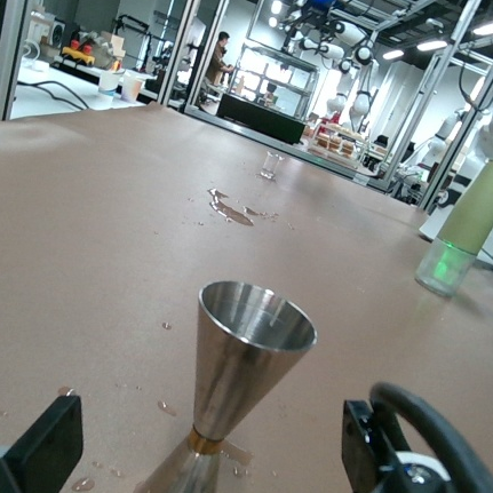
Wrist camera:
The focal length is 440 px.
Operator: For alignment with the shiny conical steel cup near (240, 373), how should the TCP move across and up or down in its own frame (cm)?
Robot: Right: 1.1 centimetres, then up: 2.1 centimetres.
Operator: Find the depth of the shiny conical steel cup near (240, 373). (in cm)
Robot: 15.6 centimetres.
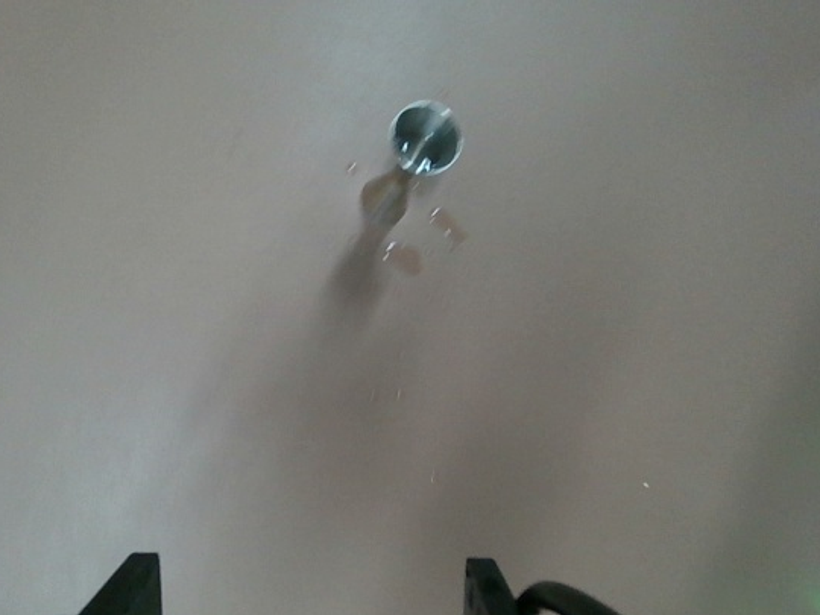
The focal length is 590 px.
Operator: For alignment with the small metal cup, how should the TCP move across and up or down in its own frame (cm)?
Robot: Right: 6.2 centimetres, then up: 19.7 centimetres.
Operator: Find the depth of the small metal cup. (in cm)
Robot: 38.9 centimetres.
